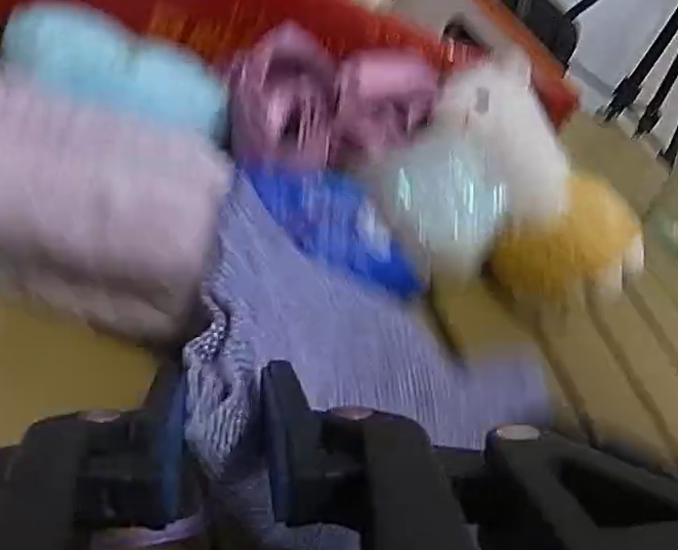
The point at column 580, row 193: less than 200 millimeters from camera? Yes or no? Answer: No.
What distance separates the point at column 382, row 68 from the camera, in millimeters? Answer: Roughly 330 millimeters.
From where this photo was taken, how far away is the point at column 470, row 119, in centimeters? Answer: It's about 31.5 centimeters away.
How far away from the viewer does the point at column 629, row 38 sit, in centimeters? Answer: Its depth is about 141.4 centimeters.
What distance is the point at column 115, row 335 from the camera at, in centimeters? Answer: 20.4 centimeters.
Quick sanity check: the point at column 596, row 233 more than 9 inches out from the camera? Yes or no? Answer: Yes.
